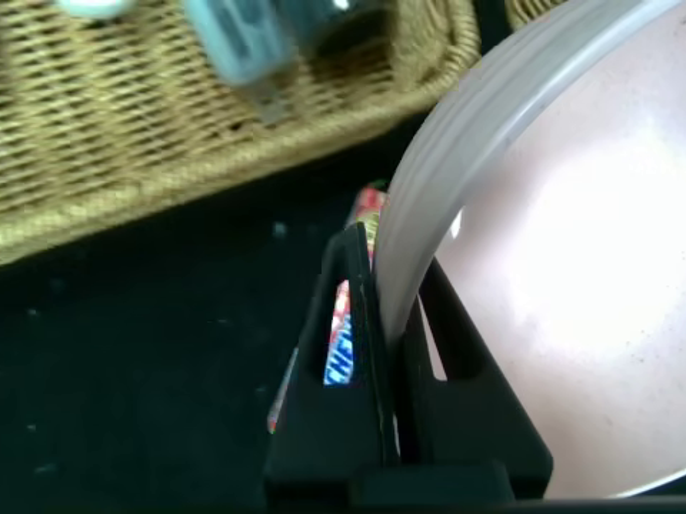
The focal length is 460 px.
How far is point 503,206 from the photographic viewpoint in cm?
13.9

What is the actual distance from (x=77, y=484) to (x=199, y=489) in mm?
54

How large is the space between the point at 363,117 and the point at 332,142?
0.02 meters

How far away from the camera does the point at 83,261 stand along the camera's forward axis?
20.6cm

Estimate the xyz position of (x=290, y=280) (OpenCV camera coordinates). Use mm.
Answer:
(-26, 12, 231)

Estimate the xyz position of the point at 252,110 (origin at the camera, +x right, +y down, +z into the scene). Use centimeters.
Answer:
(-4.3, -6.9, 21.7)

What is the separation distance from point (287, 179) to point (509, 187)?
121 mm

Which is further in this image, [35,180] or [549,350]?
[35,180]

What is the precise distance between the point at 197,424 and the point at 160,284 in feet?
0.23

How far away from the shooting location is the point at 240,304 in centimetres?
22.5

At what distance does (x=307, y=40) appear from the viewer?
0.591 feet

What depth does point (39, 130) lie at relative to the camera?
194 millimetres

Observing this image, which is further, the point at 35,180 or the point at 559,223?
the point at 35,180

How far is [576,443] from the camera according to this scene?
0.492 ft

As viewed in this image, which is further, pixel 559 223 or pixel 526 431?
pixel 559 223

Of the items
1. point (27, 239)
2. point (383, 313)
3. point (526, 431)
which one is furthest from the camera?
point (27, 239)

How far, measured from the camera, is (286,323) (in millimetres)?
231

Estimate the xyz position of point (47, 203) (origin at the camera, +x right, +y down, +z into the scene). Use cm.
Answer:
(-12.7, -2.3, 19.6)

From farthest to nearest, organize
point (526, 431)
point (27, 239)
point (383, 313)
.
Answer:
1. point (27, 239)
2. point (383, 313)
3. point (526, 431)

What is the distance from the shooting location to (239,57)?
0.19 m

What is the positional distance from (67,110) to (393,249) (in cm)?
17.7

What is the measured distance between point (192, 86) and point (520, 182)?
15.3 cm

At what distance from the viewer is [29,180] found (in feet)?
0.64
